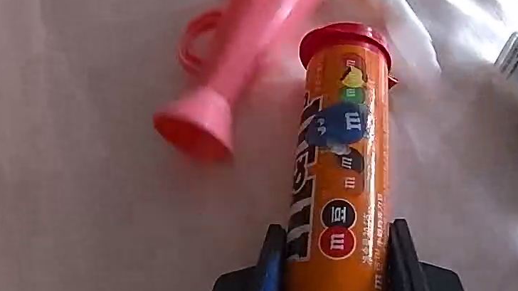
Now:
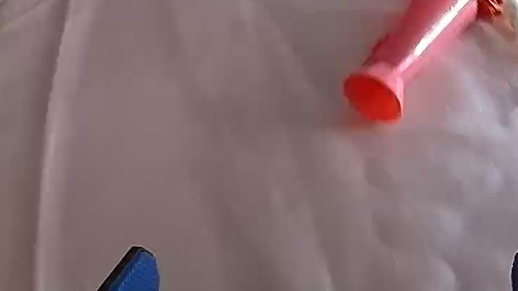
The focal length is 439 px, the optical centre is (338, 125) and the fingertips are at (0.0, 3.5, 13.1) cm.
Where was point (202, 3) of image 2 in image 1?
out of view
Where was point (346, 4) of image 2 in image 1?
[156, 4]
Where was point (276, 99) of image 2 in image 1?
[71, 155]
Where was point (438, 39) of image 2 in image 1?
[274, 27]
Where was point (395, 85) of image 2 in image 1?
[208, 112]
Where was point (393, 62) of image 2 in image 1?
[211, 76]
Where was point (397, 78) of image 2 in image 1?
[213, 99]
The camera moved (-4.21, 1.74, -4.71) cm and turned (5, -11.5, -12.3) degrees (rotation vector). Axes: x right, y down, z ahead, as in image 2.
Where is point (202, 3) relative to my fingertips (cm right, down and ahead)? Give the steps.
Same point in image 1: out of view, so can't triangulate
Depth ≈ 25.0 cm
Right of the camera ≈ -8.3 cm
Down from the camera ≈ -7.4 cm
From the fingertips = (right, down, depth) − fingertips = (-8.3, -7.4, 25.0) − (0.0, 3.5, 13.1) = (-8.3, -10.9, 11.9) cm
Is that point where the fingertips would close? no
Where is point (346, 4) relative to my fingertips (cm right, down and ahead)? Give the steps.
Same point in image 1: (156, 4)
Lens distortion: too large to triangulate
Depth ≈ 25.3 cm
Right of the camera ≈ 0.5 cm
Down from the camera ≈ -7.2 cm
From the fingertips = (right, down, depth) − fingertips = (0.5, -7.2, 25.3) − (0.0, 3.5, 13.1) = (0.5, -10.7, 12.2) cm
Is that point where the fingertips would close? no
